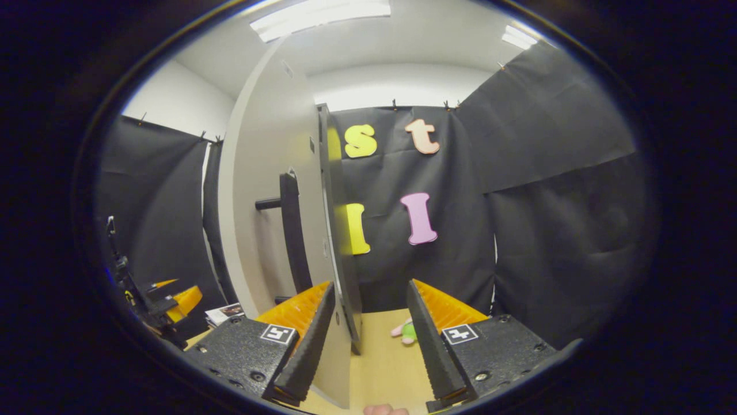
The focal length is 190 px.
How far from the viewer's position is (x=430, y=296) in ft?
0.379

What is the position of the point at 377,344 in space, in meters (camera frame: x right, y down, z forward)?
(0.034, 0.640, 0.594)

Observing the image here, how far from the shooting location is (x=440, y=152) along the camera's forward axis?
1006 mm

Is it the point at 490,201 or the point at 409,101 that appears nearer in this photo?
the point at 490,201

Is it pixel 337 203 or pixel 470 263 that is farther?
pixel 470 263

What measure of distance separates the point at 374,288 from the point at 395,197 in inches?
23.83

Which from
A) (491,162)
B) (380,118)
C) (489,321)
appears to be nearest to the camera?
(489,321)

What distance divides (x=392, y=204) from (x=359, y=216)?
0.200m

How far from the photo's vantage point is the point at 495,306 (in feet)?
2.872

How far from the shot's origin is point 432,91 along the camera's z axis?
3.495 ft

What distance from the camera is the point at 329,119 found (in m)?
0.535

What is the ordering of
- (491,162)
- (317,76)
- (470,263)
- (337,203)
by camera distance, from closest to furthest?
(337,203), (491,162), (470,263), (317,76)

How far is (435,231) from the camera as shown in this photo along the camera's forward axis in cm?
97.6

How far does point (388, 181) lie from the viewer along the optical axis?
1.042 meters

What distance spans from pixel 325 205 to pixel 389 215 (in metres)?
0.593

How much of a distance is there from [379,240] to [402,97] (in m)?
1.141

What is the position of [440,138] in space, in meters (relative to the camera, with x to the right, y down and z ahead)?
(0.442, -0.515, 1.011)

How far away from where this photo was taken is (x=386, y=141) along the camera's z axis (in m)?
1.066

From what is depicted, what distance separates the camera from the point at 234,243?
3.85 inches

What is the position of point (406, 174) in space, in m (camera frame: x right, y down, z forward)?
(0.216, -0.242, 1.028)

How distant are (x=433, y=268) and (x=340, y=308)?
692mm

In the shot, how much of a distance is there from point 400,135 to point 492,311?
149.6cm

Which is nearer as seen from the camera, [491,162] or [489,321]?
[489,321]
